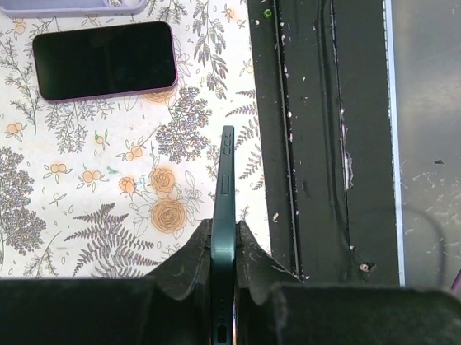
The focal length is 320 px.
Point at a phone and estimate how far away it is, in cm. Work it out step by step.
Position in the image: (96, 62)
Endpoints: (36, 67), (173, 54)
Apparent size = √((173 - 36)² + (67 - 54)²) = 138 px
True size ≈ 14.5 cm
Distance = focal length · true size / apparent size = 320 · 14.5 / 138 = 33.6 cm
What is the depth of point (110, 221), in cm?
36.2
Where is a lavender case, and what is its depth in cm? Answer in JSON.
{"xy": [21, 2], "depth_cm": 33.1}
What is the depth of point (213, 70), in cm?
35.6
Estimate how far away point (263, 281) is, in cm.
7.9
